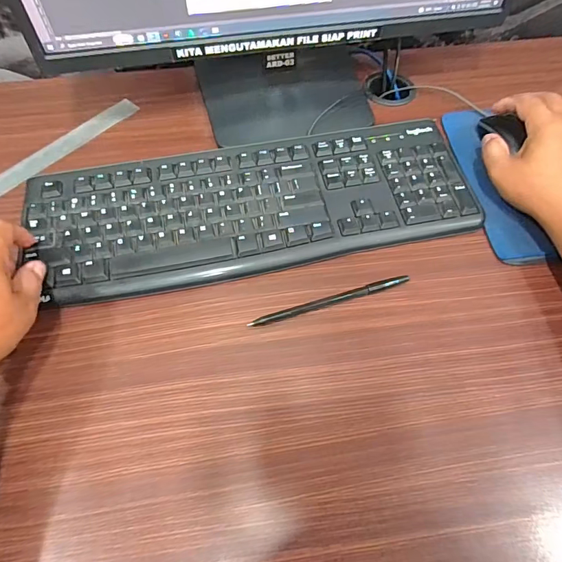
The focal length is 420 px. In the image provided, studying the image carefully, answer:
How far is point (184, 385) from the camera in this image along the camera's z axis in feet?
1.12

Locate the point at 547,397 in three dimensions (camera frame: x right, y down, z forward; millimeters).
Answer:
(215, 94, 336)

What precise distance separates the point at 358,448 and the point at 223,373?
121 mm

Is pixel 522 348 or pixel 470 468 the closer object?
pixel 470 468

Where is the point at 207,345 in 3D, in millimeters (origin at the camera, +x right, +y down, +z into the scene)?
(-63, 55, 358)

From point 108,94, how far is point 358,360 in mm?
448

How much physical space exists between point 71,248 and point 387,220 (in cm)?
29.6

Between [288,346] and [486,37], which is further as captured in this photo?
[486,37]

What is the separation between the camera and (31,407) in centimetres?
33.2

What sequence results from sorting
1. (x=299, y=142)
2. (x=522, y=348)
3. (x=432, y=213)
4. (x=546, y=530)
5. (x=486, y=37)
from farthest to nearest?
1. (x=486, y=37)
2. (x=299, y=142)
3. (x=432, y=213)
4. (x=522, y=348)
5. (x=546, y=530)

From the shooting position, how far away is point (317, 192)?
415mm

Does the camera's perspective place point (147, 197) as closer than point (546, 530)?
No

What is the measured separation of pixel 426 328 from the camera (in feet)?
1.19

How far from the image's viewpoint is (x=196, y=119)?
1.632ft

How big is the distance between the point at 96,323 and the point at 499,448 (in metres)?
0.34

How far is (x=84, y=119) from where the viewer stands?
50.2 centimetres

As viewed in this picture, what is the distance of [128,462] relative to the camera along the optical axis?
312 mm

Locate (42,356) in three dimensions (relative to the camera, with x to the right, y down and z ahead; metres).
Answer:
(-0.201, 0.064, 0.351)

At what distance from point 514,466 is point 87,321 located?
364 millimetres

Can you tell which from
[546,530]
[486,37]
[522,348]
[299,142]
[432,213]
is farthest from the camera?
[486,37]

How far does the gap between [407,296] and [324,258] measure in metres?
0.08

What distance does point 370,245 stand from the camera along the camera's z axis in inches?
15.59

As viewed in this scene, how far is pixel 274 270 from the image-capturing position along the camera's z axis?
0.39m
